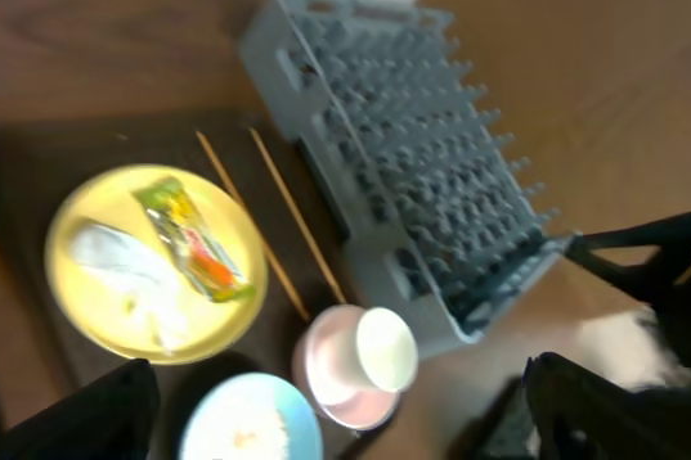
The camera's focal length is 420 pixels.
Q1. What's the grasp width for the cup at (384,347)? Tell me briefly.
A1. About 10.0 centimetres across.

